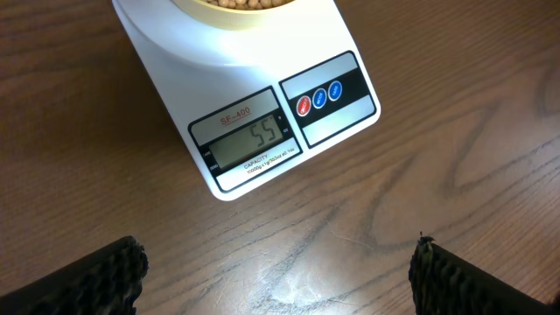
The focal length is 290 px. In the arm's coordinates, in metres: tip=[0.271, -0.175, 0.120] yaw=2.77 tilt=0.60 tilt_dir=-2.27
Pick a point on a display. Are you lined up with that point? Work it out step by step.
Display: pixel (249, 140)
Going straight down, the gripper lands at: (244, 218)
Offset right in the picture ~ 0.001 m
Offset up in the picture ~ 0.058 m
Picture right, in the arm's axes = (cos(yaw), sin(yaw)) = (cos(2.77), sin(2.77)) = (-0.932, 0.363)
Picture up, in the arm's axes = (-sin(yaw), cos(yaw)) = (-0.363, -0.932)
Move = offset right * picture right + offset up * picture up = 0.001 * (-0.932, 0.363) + 0.058 * (-0.363, -0.932) = (-0.022, -0.054) m
Goal = tip + move = (0.271, -0.175) + (-0.022, -0.054) = (0.249, -0.229) m
Length of the move = sqrt((-0.022)**2 + (-0.054)**2) = 0.058 m
Lined up (within 0.02 m)? 0.058 >= 0.02, so no
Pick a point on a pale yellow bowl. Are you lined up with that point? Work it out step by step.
Pale yellow bowl: pixel (228, 18)
Going straight down, the gripper lands at: (244, 218)
Offset right in the picture ~ -0.019 m
Offset up in the picture ~ 0.115 m
Picture right, in the arm's axes = (cos(yaw), sin(yaw)) = (cos(2.77), sin(2.77)) = (-0.932, 0.363)
Picture up, in the arm's axes = (-sin(yaw), cos(yaw)) = (-0.363, -0.932)
Move = offset right * picture right + offset up * picture up = -0.019 * (-0.932, 0.363) + 0.115 * (-0.363, -0.932) = (-0.024, -0.114) m
Goal = tip + move = (0.271, -0.175) + (-0.024, -0.114) = (0.247, -0.289) m
Length of the move = sqrt((-0.024)**2 + (-0.114)**2) = 0.116 m
Lined up (within 0.02 m)? 0.116 >= 0.02, so no
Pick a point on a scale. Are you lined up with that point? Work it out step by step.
Scale: pixel (265, 88)
Going straight down, the gripper lands at: (244, 218)
Offset right in the picture ~ 0.010 m
Offset up in the picture ~ 0.096 m
Picture right, in the arm's axes = (cos(yaw), sin(yaw)) = (cos(2.77), sin(2.77)) = (-0.932, 0.363)
Picture up, in the arm's axes = (-sin(yaw), cos(yaw)) = (-0.363, -0.932)
Move = offset right * picture right + offset up * picture up = 0.010 * (-0.932, 0.363) + 0.096 * (-0.363, -0.932) = (-0.044, -0.086) m
Goal = tip + move = (0.271, -0.175) + (-0.044, -0.086) = (0.227, -0.261) m
Length of the move = sqrt((-0.044)**2 + (-0.086)**2) = 0.097 m
Lined up (within 0.02 m)? 0.097 >= 0.02, so no
